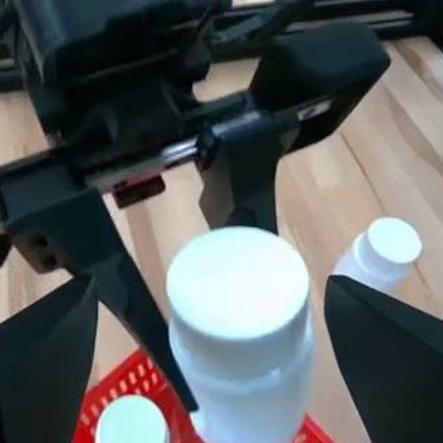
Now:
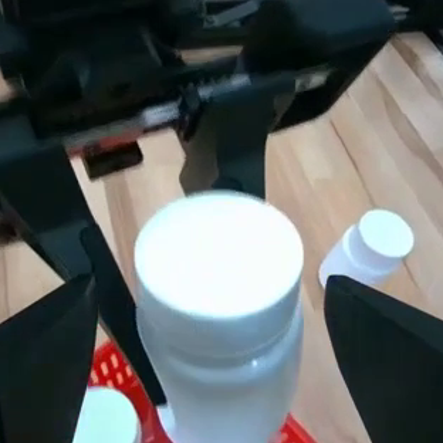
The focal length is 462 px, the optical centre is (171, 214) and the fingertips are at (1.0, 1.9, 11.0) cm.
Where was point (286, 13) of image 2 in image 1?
[287, 57]
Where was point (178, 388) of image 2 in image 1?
[209, 398]
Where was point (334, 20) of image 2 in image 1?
[333, 61]
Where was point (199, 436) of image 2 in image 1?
[223, 441]
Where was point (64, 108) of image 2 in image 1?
[96, 153]
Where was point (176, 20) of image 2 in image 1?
[189, 73]
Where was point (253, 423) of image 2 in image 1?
[274, 425]
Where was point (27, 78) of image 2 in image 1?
[64, 132]
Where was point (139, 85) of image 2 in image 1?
[161, 131]
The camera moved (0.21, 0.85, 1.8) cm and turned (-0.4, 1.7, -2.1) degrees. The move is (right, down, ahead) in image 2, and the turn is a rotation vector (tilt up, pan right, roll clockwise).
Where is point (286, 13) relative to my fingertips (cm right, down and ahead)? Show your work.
In image 1: (287, 57)
Lens distortion: small
With the camera's turn undone = (287, 57) rotated by (0.4, -1.7, 2.1) degrees = (278, 59)
Disparity in y = 59 − 13 = 46 px
Pixels from centre = 59 − 214 = -155 px
Depth = (focal length × move down − pixels from centre × move ahead) / disparity = (462 × 0.85 − (-155) × 1.8) / 46 = (392.7 − (-279)) / 46 = 671.7 / 46 = 14.6 cm
Right of the camera = (x − centre x) × depth / focal length = (286 − 171) × 14.6 / 462 = 3.6 cm
Down from the camera = (y − centre y) × depth / focal length = (13 − 214) × 14.6 / 462 = -6.4 cm
From the fingertips = (right, down, depth) − fingertips = (3.6, -6.4, 14.6) − (1.0, 1.9, 11.0) = (2.6, -8.3, 3.6) cm
Between the fingers? no
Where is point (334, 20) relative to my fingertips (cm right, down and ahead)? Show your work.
In image 1: (333, 61)
Lens distortion: small
With the camera's turn undone = (333, 61) rotated by (0.4, -1.7, 2.1) degrees = (324, 65)
Disparity in y = 65 − 20 = 45 px
Pixels from centre = 65 − 214 = -149 px
Depth = (focal length × move down − pixels from centre × move ahead) / disparity = (462 × 0.85 − (-149) × 1.8) / 45 = (392.7 − (-268.2)) / 45 = 660.9 / 45 = 14.7 cm
Right of the camera = (x − centre x) × depth / focal length = (334 − 171) × 14.7 / 462 = 5.2 cm
Down from the camera = (y − centre y) × depth / focal length = (20 − 214) × 14.7 / 462 = -6.2 cm
From the fingertips = (right, down, depth) − fingertips = (5.2, -6.2, 14.7) − (1.0, 1.9, 11.0) = (4.2, -8.1, 3.7) cm
Between the fingers? no
